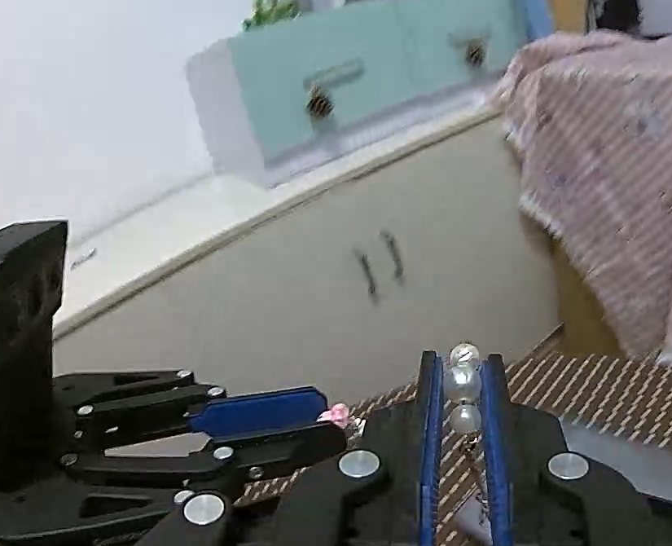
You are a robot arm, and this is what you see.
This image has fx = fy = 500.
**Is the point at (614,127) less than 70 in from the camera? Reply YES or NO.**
YES

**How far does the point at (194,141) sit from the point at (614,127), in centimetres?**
Around 98.6 cm.

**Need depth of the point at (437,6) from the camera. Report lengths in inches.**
Roughly 38.5 in from the viewpoint.

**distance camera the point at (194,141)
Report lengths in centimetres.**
Roughly 122.4 cm from the viewpoint.

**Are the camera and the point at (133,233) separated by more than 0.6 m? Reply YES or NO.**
YES

